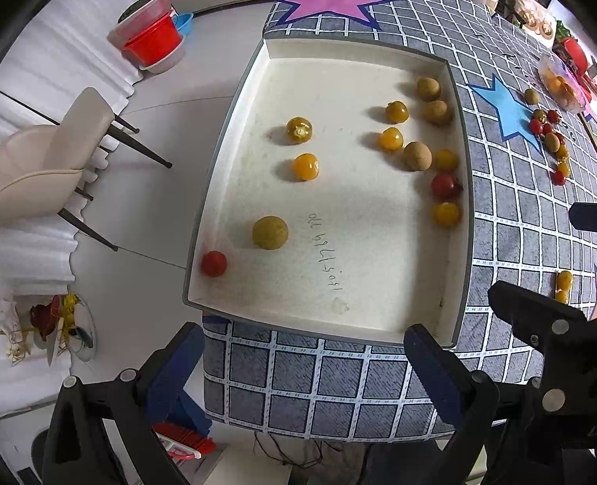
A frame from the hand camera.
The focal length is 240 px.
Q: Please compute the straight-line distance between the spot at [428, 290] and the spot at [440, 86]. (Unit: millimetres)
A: 208 millimetres.
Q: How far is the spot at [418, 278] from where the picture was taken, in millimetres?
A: 177 millimetres.
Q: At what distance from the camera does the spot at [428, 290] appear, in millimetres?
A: 174 millimetres.
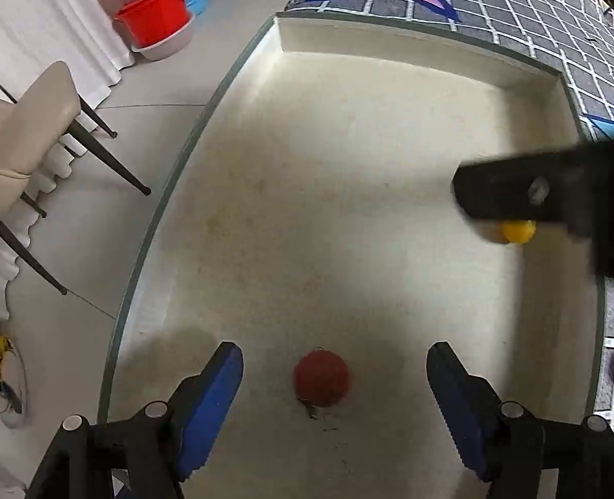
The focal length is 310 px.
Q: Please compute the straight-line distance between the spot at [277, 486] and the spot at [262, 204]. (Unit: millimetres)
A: 140 millimetres.
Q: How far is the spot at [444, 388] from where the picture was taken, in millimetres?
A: 89 millimetres.
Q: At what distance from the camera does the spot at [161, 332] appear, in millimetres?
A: 144 millimetres.
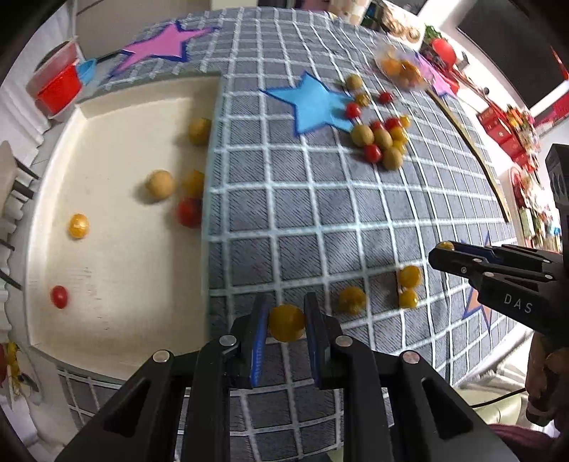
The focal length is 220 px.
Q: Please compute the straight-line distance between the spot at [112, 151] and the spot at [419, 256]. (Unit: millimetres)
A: 347 millimetres.
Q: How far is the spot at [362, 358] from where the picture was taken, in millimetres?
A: 63 millimetres.
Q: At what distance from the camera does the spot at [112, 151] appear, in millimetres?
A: 163 millimetres.
